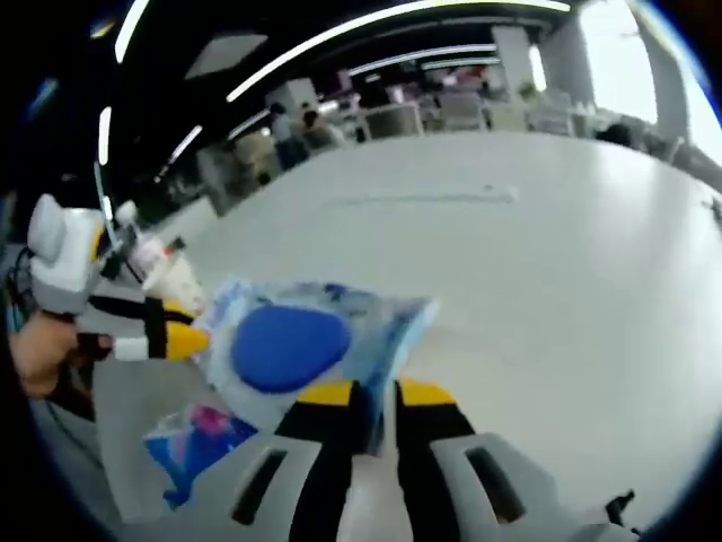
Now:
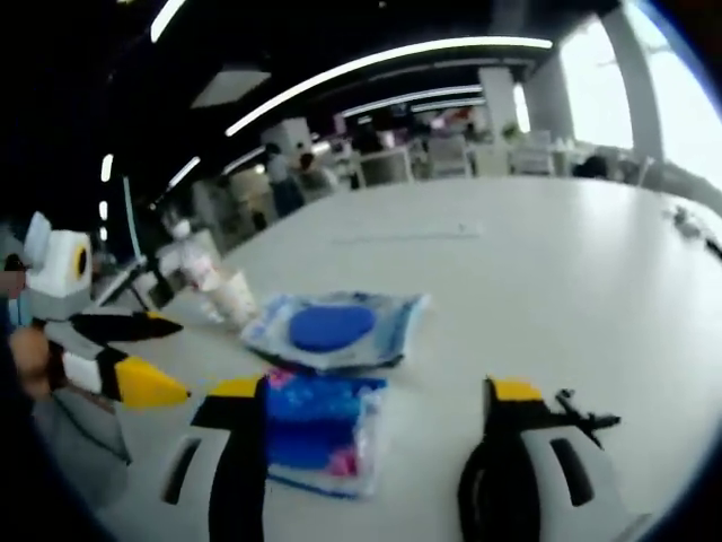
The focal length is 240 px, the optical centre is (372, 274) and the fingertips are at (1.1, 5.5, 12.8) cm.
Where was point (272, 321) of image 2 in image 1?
[219, 324]
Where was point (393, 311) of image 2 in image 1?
[378, 328]
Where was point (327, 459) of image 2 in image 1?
out of view
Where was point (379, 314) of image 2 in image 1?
[357, 331]
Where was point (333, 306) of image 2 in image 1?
[295, 308]
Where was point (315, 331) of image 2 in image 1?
[264, 355]
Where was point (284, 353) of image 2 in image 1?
[220, 386]
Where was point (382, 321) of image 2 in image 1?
[360, 345]
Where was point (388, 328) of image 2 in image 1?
[368, 360]
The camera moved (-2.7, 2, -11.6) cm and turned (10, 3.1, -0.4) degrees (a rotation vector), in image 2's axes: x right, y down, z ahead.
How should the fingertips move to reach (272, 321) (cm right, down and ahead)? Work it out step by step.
In image 1: (219, 324)
Lens distortion: too large to triangulate
Depth: about 29.4 cm
Right of the camera: about -13.3 cm
Down from the camera: about 6.1 cm
Offset = (right, down, depth) - fingertips = (-13.3, 6.1, 29.4) - (1.1, 5.5, 12.8) = (-14.4, 0.6, 16.6) cm
Between the fingers? no
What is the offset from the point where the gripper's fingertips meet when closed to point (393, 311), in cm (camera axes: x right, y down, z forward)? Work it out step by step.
In image 1: (378, 328)
Lens distortion: small
Without the rotation = (378, 328) rotated by (-10, -3.1, 0.4) degrees = (364, 374)
Shift in y = 374 - 311 = 63 px
Pixels from centre = 374 - 274 = 100 px
Depth = (focal length * move down - pixels from centre * move ahead) / shift = (240 * 2 - 100 * (-11.6)) / 63 = (480 - (-1160)) / 63 = 1640 / 63 = 26.0 cm
Right of the camera = (x - centre x) * depth / focal length = (393 - 372) * 26.0 / 240 = 2.3 cm
Down from the camera = (y - centre y) * depth / focal length = (311 - 274) * 26.0 / 240 = 4.0 cm
Offset = (right, down, depth) - fingertips = (2.3, 4.0, 26.0) - (1.1, 5.5, 12.8) = (1.2, -1.5, 13.2) cm
Between the fingers? no
